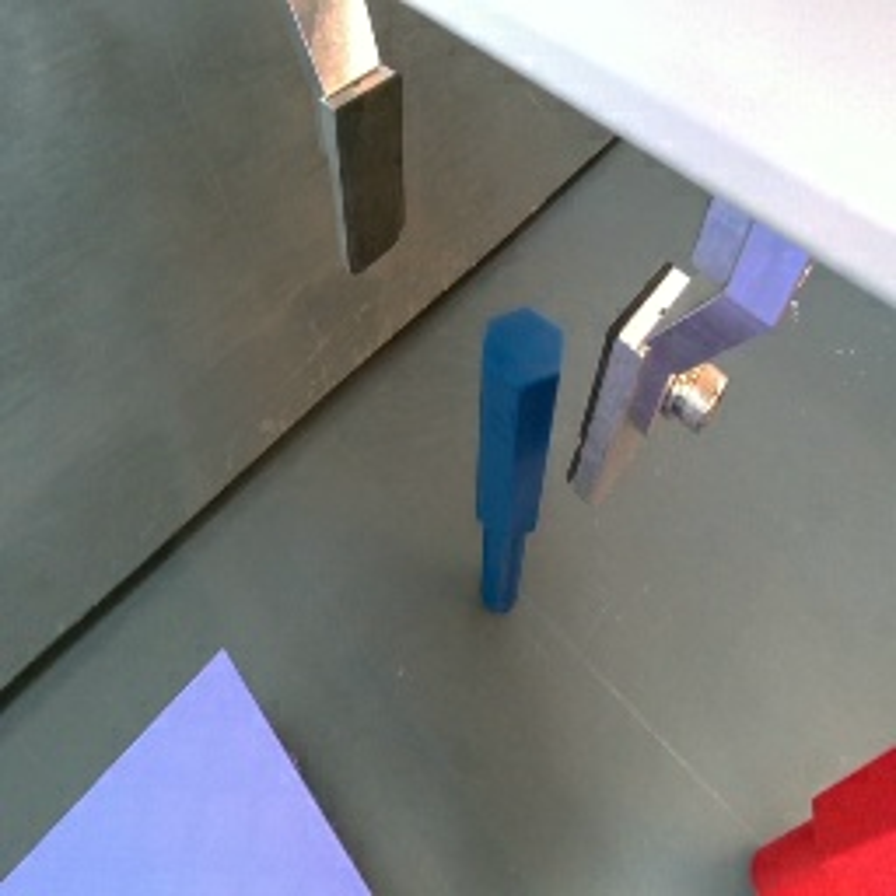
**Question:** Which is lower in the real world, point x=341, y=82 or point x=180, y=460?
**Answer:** Point x=180, y=460

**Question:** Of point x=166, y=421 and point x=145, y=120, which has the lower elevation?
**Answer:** Point x=166, y=421

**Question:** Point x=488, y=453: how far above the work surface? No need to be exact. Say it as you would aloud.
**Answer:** Three inches

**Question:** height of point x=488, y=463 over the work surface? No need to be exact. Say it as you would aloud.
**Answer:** Three inches

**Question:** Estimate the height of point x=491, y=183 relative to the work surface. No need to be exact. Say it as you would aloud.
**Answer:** One inch

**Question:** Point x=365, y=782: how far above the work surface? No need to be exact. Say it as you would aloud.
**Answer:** Zero inches

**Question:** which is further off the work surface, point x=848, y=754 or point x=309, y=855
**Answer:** Point x=309, y=855

